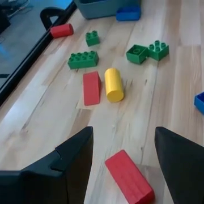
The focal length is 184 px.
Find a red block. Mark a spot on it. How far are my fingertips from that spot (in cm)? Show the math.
Where the fingertips would meet: pixel (125, 135), depth ≈ 11.0 cm
Red block: pixel (128, 176), depth ≈ 20.9 cm
Forward = object depth - fingertip depth = 20.9 - 11.0 = 9.9 cm
Right of the fingertips ≈ 1.3 cm
Down from the fingertips ≈ 6.4 cm
Straight-line distance = sqrt(forward^2 + right^2 + down^2) = sqrt(9.9^2 + 1.3^2 + 6.4^2) = 11.9 cm
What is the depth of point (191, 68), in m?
0.331
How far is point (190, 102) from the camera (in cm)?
28.6
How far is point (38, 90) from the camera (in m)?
0.408
